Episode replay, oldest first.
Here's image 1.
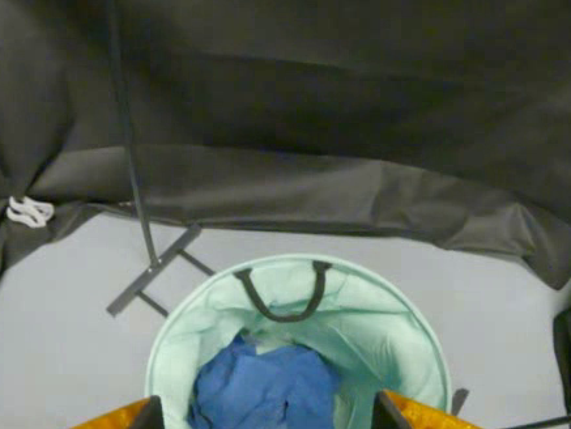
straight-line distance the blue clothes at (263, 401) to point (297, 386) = 56 millimeters
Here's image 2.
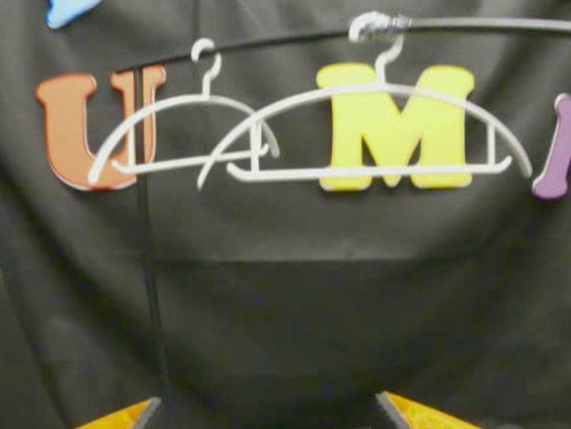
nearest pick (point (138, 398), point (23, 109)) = Point (23, 109)
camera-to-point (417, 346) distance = 903 millimeters
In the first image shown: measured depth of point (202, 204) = 1058 millimeters
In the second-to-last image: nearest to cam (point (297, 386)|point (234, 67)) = Point (297, 386)
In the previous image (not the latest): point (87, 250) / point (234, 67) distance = 687 millimeters
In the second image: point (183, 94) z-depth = 830 millimeters
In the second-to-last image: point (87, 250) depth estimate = 1037 millimeters
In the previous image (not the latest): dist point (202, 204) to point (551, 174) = 845 millimeters
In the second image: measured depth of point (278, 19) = 777 millimeters
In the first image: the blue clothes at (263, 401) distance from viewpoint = 516 millimeters
